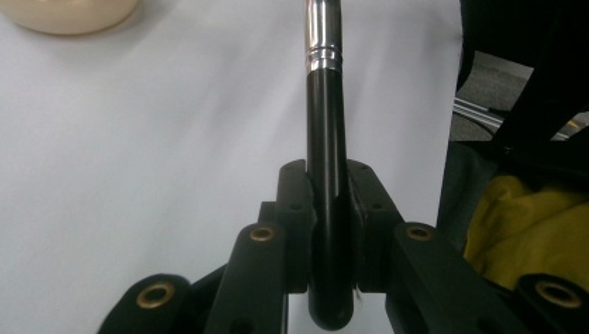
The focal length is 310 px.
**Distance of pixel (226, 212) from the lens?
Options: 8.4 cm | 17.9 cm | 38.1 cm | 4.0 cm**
17.9 cm

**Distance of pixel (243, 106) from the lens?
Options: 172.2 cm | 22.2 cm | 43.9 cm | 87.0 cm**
22.2 cm

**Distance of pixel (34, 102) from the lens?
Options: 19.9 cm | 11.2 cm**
19.9 cm

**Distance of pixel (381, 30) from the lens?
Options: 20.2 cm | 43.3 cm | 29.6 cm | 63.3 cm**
29.6 cm

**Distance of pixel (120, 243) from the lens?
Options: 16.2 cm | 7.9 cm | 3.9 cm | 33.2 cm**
16.2 cm

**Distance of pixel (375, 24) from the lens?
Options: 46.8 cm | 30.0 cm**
30.0 cm

